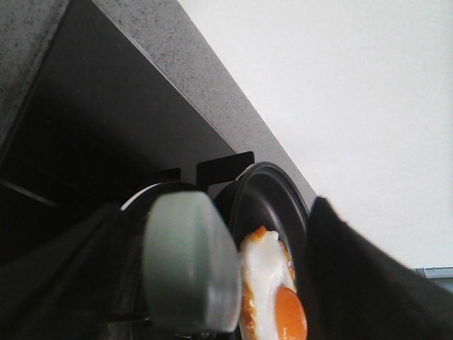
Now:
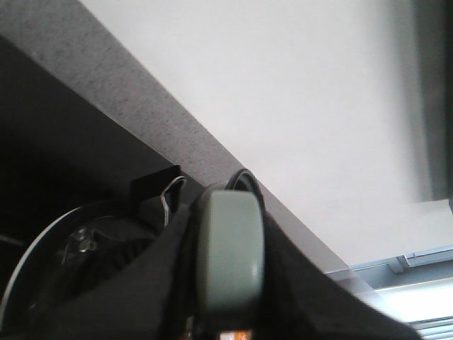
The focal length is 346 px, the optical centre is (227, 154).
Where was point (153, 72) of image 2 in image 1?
[217, 51]
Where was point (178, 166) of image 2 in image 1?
[254, 151]
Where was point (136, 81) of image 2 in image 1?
[201, 58]
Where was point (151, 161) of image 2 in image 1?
[212, 143]
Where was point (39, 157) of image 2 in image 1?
[117, 128]
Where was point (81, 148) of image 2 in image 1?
[154, 123]
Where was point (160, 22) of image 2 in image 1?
out of view
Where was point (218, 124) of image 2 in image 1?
[273, 111]
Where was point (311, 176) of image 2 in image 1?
[358, 174]
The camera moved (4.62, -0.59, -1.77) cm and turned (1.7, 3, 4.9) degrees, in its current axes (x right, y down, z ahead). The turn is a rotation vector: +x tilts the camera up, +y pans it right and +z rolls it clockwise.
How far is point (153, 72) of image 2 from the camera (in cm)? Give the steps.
In image 1: (217, 51)
Lens distortion: small
Corrected for the turn = (217, 51) rotated by (-1.7, -3, -4.9) degrees = (191, 64)
Disparity in x = 191 - 153 = 38 px
Pixels from centre = 191 - 227 = -36 px
Depth = (focal length * move right - pixels from centre * move ahead) / disparity = (346 * 4.62 - (-36) * (-1.77)) / 38 = (1598.52 - 63.72) / 38 = 1534.8 / 38 = 40.4 cm
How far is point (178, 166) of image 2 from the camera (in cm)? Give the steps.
In image 1: (254, 151)
Lens distortion: small
Corrected for the turn = (254, 151) rotated by (-1.7, -3, -4.9) degrees = (236, 160)
Disparity in x = 236 - 178 = 58 px
Pixels from centre = 236 - 227 = 9 px
Depth = (focal length * move right - pixels from centre * move ahead) / disparity = (346 * 4.62 - 9 * (-1.77)) / 58 = (1598.52 - (-15.93)) / 58 = 1614.45 / 58 = 27.8 cm
